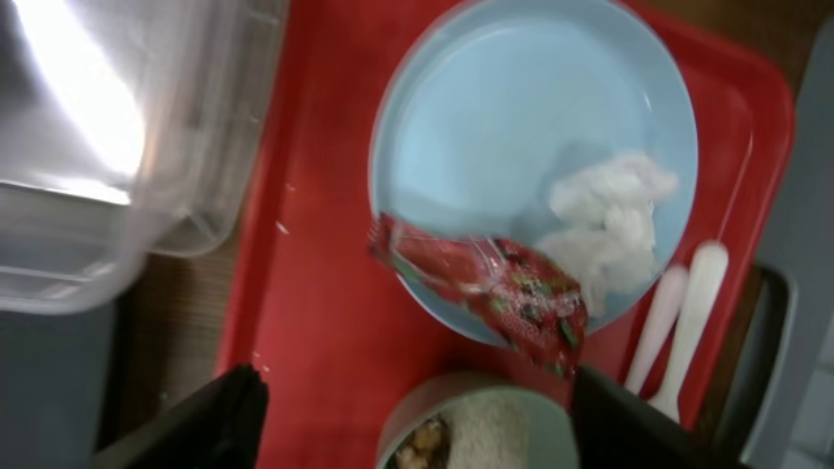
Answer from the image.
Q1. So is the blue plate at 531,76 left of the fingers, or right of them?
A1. Right.

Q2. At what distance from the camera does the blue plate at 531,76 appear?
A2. ~225 mm.

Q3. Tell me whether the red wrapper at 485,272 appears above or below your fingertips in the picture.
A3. Above.

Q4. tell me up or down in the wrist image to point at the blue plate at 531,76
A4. Up.

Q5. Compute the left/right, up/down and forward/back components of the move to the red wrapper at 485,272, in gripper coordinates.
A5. 33 mm right, 35 mm down and 108 mm forward.

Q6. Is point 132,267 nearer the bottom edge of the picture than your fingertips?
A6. No.

